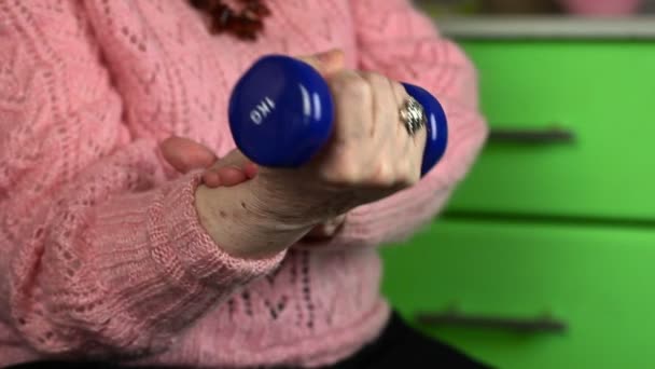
> More than 0.007 meters wide: is that true of the silver ring? Reply YES or NO.
YES.
> depth of the silver ring
Round it.
1.00 meters.
> How long is the silver ring in actual size? Round it.
0.03 meters.
> From the blue dumbbell @ (302, 113), how far is the silver ring @ (413, 115)? Round it.
0.10 meters.
